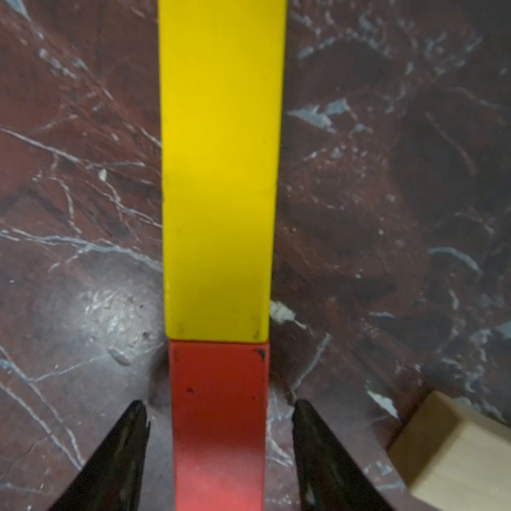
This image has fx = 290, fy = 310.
Question: What move in the plane normal to the approach direction makes the tool tip face the yellow bar at (219, 177) head-on?
A) 0.0 centimeters left / 7.1 centimeters down B) 0.0 centimeters left / 7.1 centimeters up
Answer: B) 0.0 centimeters left / 7.1 centimeters up

Question: Project the fingertip-to-yellow bar at (219, 177) vector onto the approach axis: how long is it?
A) 1.1 centimeters B) 2.2 centimeters
Answer: A) 1.1 centimeters

